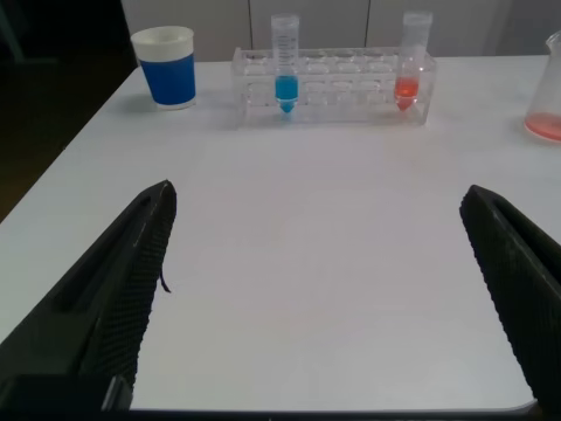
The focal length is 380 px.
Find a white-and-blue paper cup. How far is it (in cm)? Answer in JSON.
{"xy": [158, 42], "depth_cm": 45.0}
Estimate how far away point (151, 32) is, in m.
0.496
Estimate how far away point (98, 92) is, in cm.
247.7
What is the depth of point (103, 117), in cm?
50.4
